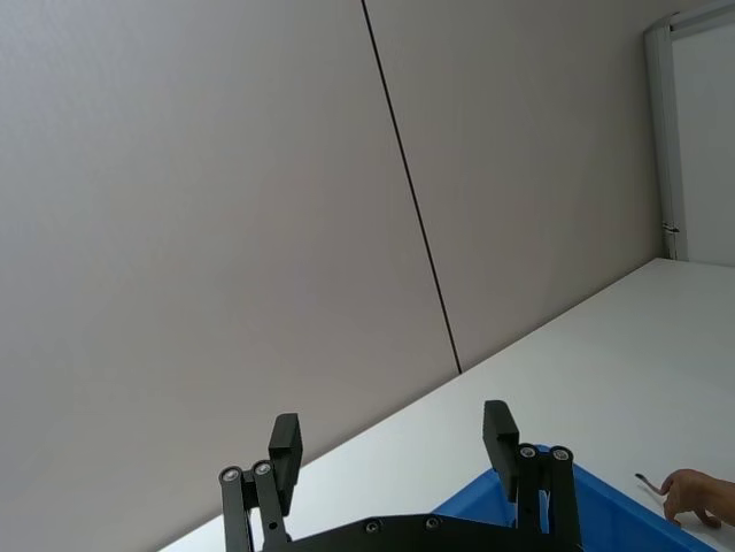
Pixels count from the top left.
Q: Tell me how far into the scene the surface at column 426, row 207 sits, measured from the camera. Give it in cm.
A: 56
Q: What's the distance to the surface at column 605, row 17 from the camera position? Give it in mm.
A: 636
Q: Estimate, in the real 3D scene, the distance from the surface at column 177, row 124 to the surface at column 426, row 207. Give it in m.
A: 0.29
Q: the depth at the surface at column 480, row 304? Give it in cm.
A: 62
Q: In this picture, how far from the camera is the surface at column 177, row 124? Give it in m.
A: 0.42
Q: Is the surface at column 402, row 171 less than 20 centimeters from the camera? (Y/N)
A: N
